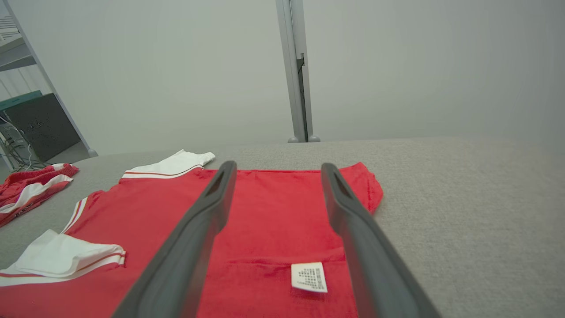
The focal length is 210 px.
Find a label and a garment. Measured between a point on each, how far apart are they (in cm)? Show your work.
Label: at (309, 278), depth ≈ 16.1 cm
Garment: at (277, 234), depth ≈ 22.8 cm
Offset in the image plane ≈ 2.7 cm
Depth offset = 22.8 - 16.1 = 6.7 cm
Total distance = √(offset in the image plane² + depth offset²) = √(2.7² + 6.7²) = 7.2 cm
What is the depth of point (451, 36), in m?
0.509
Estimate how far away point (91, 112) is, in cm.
87.0
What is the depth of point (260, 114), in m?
0.718
